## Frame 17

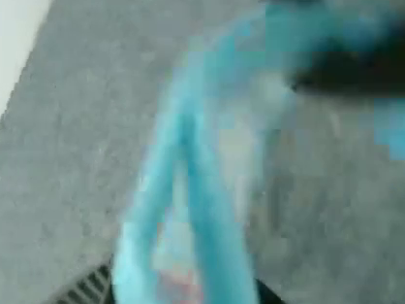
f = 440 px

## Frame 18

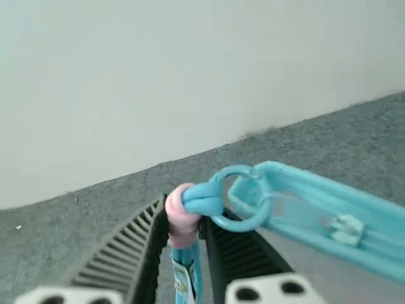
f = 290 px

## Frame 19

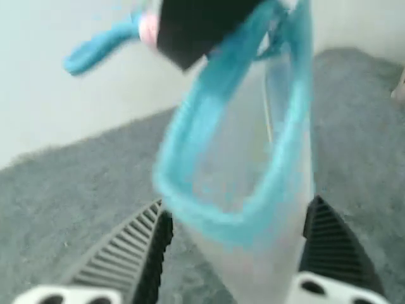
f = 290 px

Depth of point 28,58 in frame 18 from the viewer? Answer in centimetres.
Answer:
approximately 34.8 cm
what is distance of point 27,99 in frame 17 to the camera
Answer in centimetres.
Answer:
approximately 42.0 cm
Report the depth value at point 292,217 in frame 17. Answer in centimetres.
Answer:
approximately 28.3 cm
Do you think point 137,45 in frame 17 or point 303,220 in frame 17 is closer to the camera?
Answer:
point 303,220 in frame 17
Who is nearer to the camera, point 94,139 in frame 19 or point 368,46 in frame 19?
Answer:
point 94,139 in frame 19
